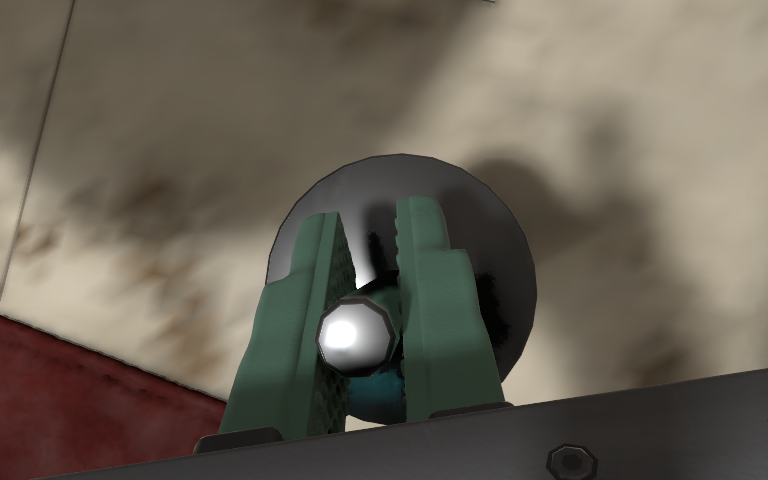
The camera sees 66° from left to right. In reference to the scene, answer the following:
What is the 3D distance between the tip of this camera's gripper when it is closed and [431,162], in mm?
46

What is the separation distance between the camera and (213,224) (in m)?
0.453

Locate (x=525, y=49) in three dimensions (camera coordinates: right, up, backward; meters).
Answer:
(0.103, 0.139, -0.431)

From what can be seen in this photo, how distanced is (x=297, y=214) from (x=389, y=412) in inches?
2.77

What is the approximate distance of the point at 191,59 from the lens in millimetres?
455

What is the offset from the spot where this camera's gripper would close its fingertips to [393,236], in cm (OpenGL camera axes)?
(0.5, 0.1, -3.7)

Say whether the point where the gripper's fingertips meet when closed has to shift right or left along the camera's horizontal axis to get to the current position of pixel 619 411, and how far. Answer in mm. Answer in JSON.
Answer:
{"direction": "right", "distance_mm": 26}

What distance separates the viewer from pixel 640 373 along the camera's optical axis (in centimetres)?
42.1

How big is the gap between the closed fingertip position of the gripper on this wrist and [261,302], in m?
0.044

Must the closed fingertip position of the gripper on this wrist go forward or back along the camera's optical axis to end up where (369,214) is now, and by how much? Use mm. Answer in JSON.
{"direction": "forward", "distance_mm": 38}

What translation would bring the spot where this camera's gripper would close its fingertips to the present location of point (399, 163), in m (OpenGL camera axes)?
(0.007, 0.024, -0.037)

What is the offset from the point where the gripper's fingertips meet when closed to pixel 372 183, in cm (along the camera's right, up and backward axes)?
(-0.2, 1.8, -3.7)

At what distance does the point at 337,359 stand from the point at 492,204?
0.104 meters

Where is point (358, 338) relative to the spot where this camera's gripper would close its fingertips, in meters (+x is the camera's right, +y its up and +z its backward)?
(-0.002, -0.016, 0.057)

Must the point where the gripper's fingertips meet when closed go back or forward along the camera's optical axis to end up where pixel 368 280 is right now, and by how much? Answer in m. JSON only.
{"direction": "forward", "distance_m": 0.038}

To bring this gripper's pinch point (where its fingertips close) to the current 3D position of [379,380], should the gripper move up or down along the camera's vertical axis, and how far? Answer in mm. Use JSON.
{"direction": "down", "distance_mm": 46}

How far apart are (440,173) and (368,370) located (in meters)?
0.104

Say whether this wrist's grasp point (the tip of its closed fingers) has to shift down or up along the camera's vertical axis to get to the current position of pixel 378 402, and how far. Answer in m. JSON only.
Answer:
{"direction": "down", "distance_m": 0.053}

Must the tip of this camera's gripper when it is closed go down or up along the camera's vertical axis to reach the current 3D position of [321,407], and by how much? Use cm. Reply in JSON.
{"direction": "down", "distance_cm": 2.7}

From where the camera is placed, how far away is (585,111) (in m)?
0.426
